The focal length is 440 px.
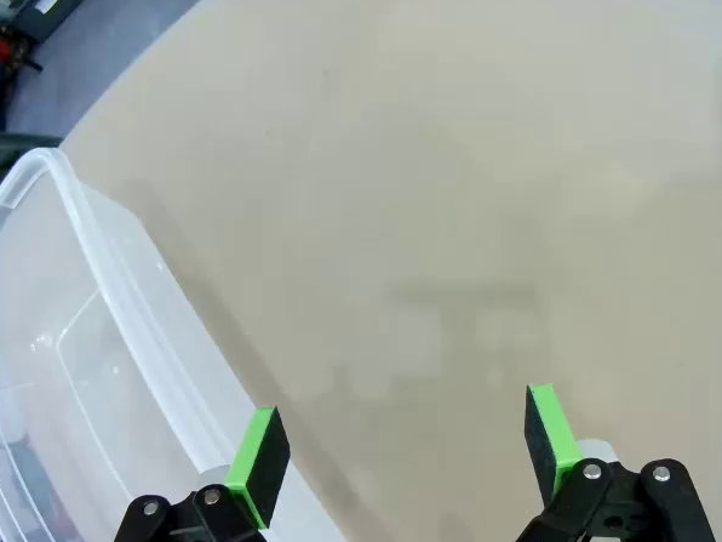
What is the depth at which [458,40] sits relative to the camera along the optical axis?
0.27 meters

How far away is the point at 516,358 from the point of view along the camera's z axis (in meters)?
0.23

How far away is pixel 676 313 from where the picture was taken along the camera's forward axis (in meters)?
0.21

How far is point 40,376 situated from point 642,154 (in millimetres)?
494

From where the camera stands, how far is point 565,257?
0.23m

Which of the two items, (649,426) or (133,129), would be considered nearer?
(649,426)

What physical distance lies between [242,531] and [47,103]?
2549 millimetres

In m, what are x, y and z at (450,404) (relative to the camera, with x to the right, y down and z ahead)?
(0.051, 0.076, 0.239)

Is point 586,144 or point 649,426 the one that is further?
point 586,144

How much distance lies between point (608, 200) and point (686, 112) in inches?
3.80

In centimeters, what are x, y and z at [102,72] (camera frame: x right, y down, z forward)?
(-122.6, -95.3, 169.1)

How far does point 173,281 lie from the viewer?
0.28 metres

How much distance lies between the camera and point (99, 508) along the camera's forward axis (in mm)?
280

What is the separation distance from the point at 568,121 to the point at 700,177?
0.319ft

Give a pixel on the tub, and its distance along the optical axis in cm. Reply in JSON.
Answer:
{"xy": [82, 351], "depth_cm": 30.2}

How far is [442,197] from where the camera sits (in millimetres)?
256

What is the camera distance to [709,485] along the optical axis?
0.626 feet
